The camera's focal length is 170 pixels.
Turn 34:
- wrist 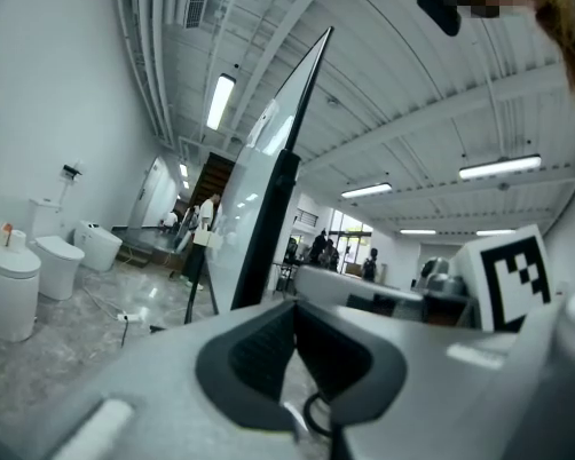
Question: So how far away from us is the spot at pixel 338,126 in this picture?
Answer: About 2.07 m

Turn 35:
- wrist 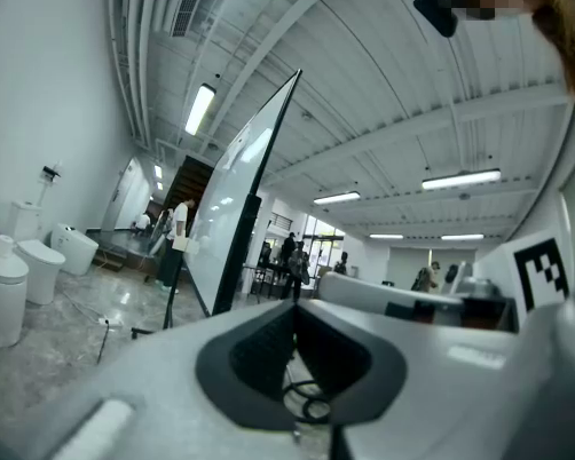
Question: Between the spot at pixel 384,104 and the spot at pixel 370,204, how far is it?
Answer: About 2.55 m

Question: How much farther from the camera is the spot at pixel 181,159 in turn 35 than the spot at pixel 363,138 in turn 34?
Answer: 1.66 m

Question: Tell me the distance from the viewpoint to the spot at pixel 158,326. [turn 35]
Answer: About 1.39 m

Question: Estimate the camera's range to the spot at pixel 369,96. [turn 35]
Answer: About 1.39 m

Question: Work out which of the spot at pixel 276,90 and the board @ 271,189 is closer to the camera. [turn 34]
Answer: The board @ 271,189

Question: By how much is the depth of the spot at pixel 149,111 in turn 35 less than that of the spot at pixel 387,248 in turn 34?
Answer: 2.97 m

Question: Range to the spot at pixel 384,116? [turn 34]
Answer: About 1.66 m

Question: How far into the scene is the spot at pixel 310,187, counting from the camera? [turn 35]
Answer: About 3.86 m

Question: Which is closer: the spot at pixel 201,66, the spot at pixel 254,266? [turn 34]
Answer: The spot at pixel 254,266

